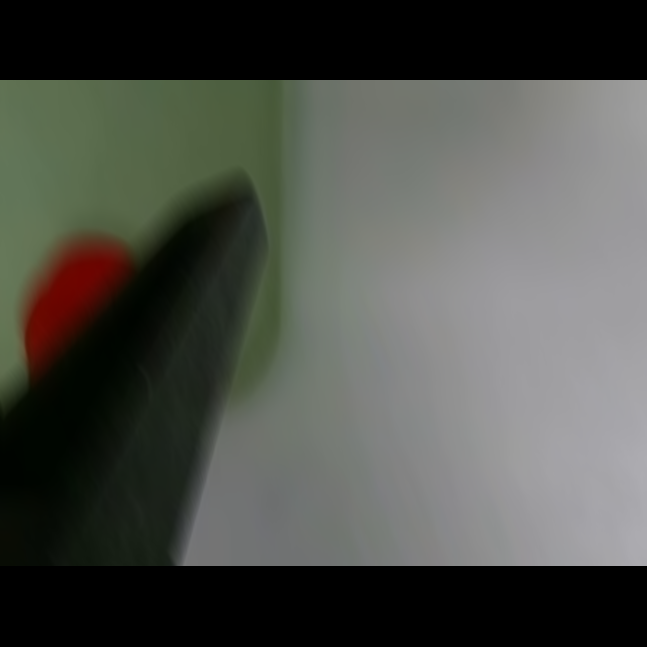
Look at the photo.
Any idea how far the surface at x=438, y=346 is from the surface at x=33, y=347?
approx. 0.123 m

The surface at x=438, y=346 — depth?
approx. 0.310 m

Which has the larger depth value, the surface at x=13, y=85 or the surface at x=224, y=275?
the surface at x=13, y=85

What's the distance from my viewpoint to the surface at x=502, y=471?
approx. 0.309 m

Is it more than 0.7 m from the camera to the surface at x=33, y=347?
no

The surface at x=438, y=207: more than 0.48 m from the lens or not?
no

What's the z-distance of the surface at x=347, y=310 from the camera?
approx. 0.315 m

